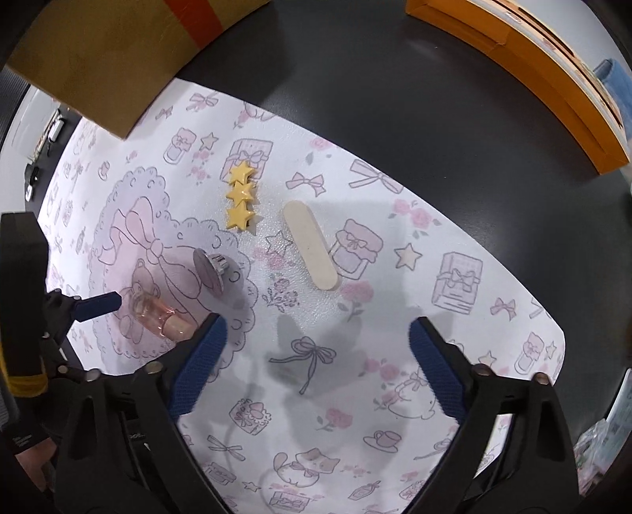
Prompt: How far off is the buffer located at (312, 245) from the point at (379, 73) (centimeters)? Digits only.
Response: 17.3

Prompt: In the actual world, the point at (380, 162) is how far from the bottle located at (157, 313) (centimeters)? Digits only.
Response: 21.3

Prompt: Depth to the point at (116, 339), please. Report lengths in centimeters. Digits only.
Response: 18.6

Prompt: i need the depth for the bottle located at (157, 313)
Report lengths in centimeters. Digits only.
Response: 16.3

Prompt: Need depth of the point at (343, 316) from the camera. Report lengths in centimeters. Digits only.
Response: 16.4

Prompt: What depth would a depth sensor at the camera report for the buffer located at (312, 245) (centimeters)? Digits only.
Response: 16.8

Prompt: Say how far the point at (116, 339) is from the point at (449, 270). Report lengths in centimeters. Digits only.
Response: 32.8

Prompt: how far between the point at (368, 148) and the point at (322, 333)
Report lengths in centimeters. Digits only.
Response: 14.1

